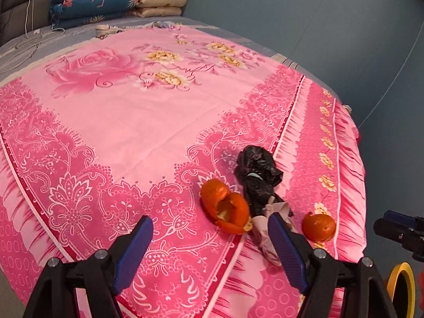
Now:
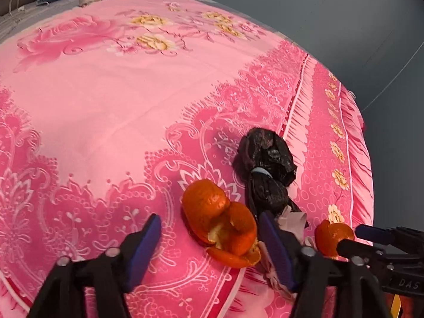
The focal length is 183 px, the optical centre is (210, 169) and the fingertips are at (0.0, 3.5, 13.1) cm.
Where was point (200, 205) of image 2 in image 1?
[211, 194]
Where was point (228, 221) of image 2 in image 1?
[229, 202]
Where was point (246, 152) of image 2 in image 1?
[242, 162]
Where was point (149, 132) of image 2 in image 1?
[175, 151]
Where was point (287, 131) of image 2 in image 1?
[279, 147]
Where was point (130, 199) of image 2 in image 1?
[166, 193]
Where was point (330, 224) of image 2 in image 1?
[313, 215]
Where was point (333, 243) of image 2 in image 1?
[315, 228]
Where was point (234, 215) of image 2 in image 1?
[233, 199]
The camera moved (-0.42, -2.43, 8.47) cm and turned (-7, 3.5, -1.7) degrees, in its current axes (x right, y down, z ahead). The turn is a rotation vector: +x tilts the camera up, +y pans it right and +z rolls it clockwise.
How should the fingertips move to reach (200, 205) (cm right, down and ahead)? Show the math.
Match in image 1: (211, 194)
Lens distortion: small
Without the rotation = (211, 194) rotated by (7, -3.5, 1.7) degrees = (199, 171)
Disparity in y = 171 - 205 = -34 px
Pixels from centre = 171 - 169 = 2 px
Depth = (focal length * move down - pixels from centre * move ahead) / disparity = (183 * (-2.43) - 2 * 8.47) / (-34) = (-444.69 - 16.94) / (-34) = -461.63 / (-34) = 13.6 cm
Right of the camera = (x - centre x) * depth / focal length = (200 - 210) * 13.6 / 183 = -0.7 cm
Down from the camera = (y - centre y) * depth / focal length = (205 - 169) * 13.6 / 183 = 2.7 cm
Offset = (right, down, depth) - fingertips = (-0.7, 2.7, 13.6) - (0.0, 3.5, 13.1) = (-0.7, -0.8, 0.5) cm
Between the fingers? maybe
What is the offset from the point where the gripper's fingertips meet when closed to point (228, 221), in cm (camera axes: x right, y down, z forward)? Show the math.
Match in image 1: (229, 202)
Lens distortion: small
Without the rotation = (229, 202) rotated by (7, -3.5, 1.7) degrees = (217, 180)
Disparity in y = 180 - 221 = -41 px
Pixels from centre = 180 - 169 = 11 px
Depth = (focal length * move down - pixels from centre * move ahead) / disparity = (183 * (-2.43) - 11 * 8.47) / (-41) = (-444.69 - 93.17) / (-41) = -537.86 / (-41) = 13.1 cm
Right of the camera = (x - centre x) * depth / focal length = (228 - 210) * 13.1 / 183 = 1.3 cm
Down from the camera = (y - centre y) * depth / focal length = (221 - 169) * 13.1 / 183 = 3.7 cm
Offset = (right, down, depth) - fingertips = (1.3, 3.7, 13.1) - (0.0, 3.5, 13.1) = (1.3, 0.2, 0.0) cm
Between the fingers? yes
